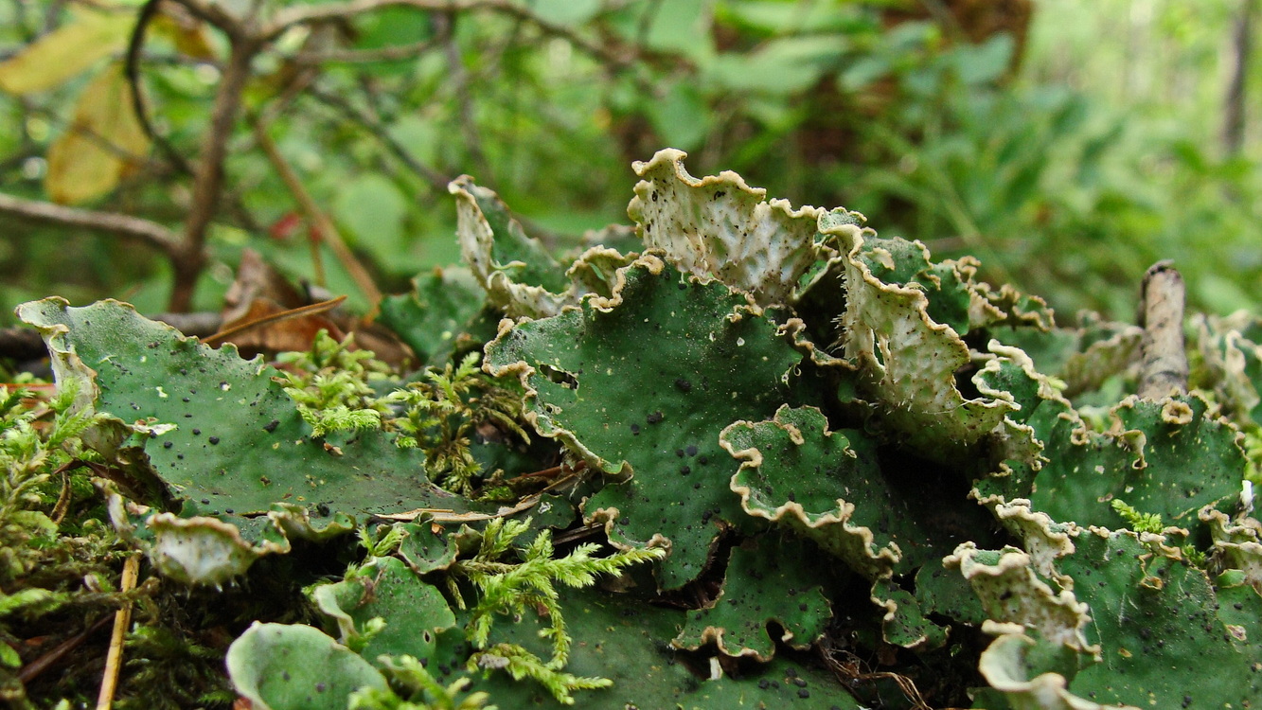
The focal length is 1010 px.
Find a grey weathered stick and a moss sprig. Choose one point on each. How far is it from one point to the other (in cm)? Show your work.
Grey weathered stick: at (1163, 333), depth ~ 16.4 cm
Moss sprig: at (453, 418), depth ~ 14.4 cm
Difference across the image ~ 11.3 cm
Depth difference = 16.4 - 14.4 = 2.0 cm
Straight-line distance = sqrt(difference across the image**2 + depth difference**2) = sqrt(11.3**2 + 2.0**2) = 11.5 cm
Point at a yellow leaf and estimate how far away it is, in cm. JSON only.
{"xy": [96, 141], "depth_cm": 24.1}
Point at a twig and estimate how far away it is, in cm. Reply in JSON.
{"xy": [211, 169], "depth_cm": 23.9}
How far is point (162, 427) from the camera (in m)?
0.12
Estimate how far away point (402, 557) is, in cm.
12.1
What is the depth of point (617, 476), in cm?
12.7
